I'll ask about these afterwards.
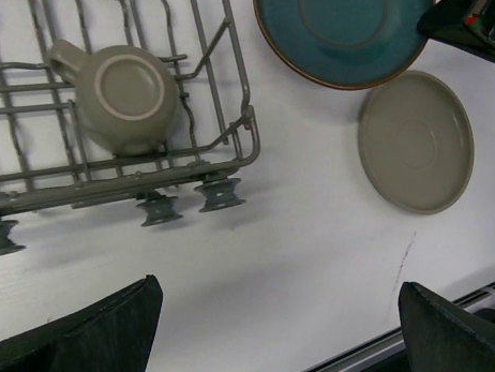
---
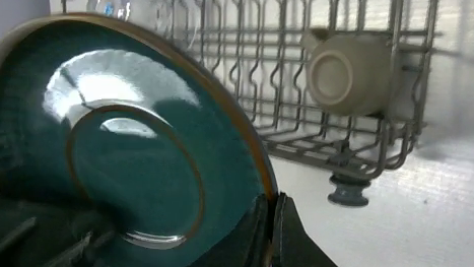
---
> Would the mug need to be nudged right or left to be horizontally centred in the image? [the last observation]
Left.
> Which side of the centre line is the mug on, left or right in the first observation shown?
Left.
